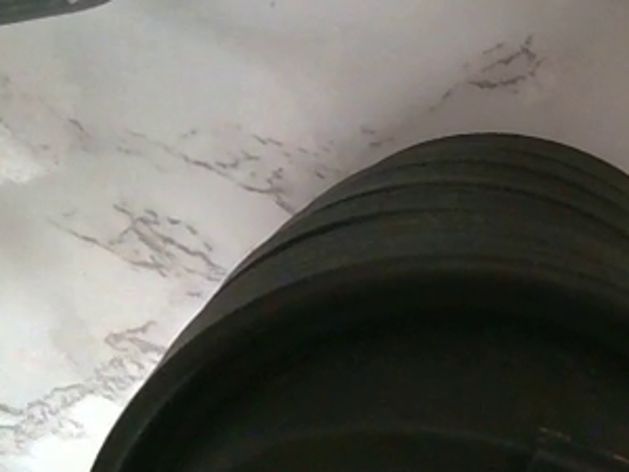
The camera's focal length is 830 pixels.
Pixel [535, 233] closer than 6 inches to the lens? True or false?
True.
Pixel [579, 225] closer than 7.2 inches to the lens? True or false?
True.
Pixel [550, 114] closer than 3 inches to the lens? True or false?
False.
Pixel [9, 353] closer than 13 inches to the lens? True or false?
True.
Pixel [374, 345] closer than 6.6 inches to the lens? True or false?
True.
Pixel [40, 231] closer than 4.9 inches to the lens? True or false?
False.
